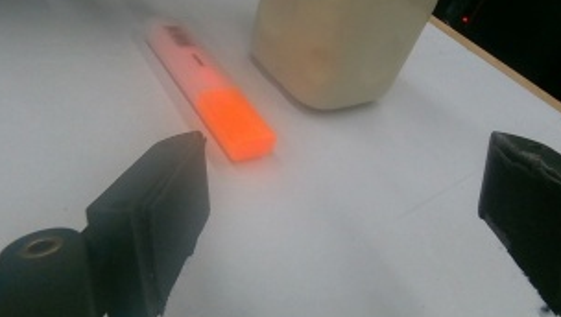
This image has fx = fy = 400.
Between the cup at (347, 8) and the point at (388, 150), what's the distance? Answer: It's about 0.089 m.
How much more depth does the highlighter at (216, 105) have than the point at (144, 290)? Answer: 0.129 m, approximately.
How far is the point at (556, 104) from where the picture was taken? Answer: It's about 0.432 m away.
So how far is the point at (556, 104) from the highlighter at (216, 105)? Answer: The distance is about 0.420 m.
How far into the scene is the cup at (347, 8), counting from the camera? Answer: I'd say 0.194 m.
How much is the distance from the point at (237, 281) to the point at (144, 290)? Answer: Looks like 0.084 m.
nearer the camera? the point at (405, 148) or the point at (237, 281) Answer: It looks like the point at (237, 281) is nearer.
